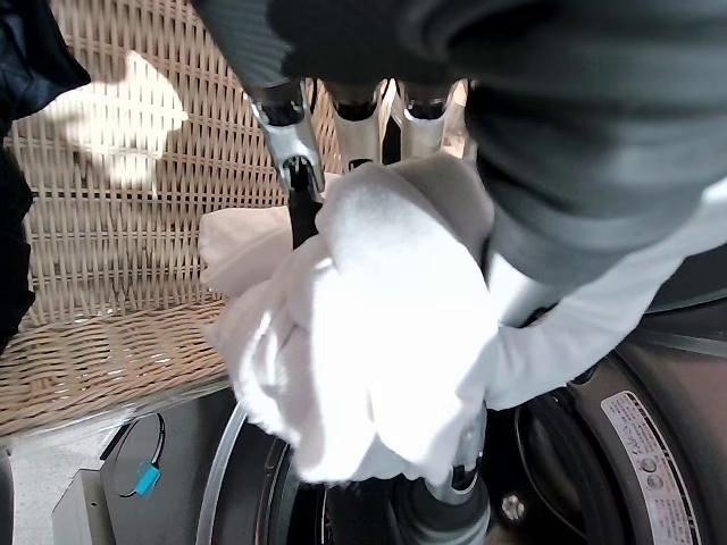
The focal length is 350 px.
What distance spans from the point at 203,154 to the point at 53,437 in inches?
7.71

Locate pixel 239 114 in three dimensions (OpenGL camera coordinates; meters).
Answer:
(-0.094, 0.127, -0.254)

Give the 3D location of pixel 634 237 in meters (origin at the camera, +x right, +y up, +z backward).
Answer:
(0.045, 0.009, -0.061)

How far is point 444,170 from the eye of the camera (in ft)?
0.311

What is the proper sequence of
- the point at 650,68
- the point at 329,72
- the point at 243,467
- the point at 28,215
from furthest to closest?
the point at 243,467, the point at 28,215, the point at 329,72, the point at 650,68

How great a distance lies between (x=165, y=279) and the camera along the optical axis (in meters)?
0.269

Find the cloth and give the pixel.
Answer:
[376, 341]

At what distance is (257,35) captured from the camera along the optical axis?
0.215 feet

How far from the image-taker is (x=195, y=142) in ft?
0.809

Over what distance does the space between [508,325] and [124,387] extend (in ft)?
0.757

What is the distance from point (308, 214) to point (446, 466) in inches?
3.87

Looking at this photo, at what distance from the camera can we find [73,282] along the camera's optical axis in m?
0.232

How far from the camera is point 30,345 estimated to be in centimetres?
21.8

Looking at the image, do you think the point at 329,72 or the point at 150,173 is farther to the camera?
the point at 150,173

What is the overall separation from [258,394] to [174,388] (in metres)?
0.169

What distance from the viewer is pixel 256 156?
0.895 ft

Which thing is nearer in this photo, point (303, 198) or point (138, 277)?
point (303, 198)

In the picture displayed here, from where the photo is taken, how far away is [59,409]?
0.652ft
